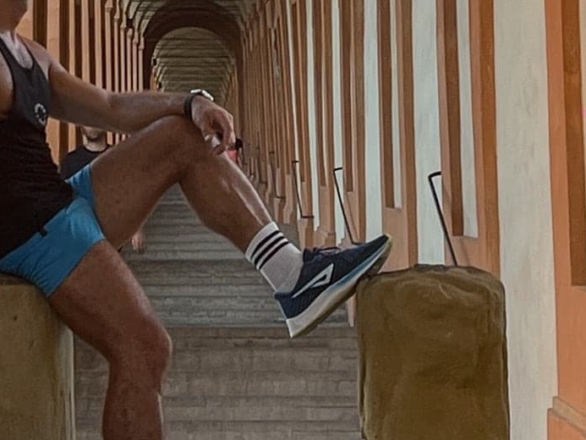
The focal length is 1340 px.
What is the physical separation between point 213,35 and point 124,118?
43.4m

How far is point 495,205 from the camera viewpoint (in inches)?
311

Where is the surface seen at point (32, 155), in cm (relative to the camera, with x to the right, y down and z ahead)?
(-68, -17, 345)

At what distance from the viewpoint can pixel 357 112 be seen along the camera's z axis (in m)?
13.8

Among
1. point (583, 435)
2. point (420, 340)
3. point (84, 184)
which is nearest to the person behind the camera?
point (420, 340)

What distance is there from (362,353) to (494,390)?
29 cm

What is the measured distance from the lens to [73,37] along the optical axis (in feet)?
66.2

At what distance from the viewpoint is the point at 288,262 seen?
3286 mm

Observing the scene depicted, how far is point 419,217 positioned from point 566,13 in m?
4.07

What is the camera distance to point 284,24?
22550mm

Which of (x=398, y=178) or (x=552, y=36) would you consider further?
(x=398, y=178)

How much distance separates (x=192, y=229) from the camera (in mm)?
20654

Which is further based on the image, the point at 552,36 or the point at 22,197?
the point at 552,36

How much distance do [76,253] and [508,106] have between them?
474cm

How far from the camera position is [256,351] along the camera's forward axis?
35.3 ft

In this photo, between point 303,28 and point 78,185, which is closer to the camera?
point 78,185

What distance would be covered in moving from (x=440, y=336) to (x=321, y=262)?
44 cm

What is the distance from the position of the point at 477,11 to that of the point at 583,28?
1940 mm

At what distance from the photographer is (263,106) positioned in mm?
28146

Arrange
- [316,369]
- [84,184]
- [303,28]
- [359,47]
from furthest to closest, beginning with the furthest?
[303,28] > [359,47] > [316,369] > [84,184]

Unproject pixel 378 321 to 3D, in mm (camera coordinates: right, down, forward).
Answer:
(183, 218, 2906)

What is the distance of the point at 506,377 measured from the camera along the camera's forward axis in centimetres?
298

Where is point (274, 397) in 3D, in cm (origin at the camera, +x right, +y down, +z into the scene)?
(-15, 136, 1035)
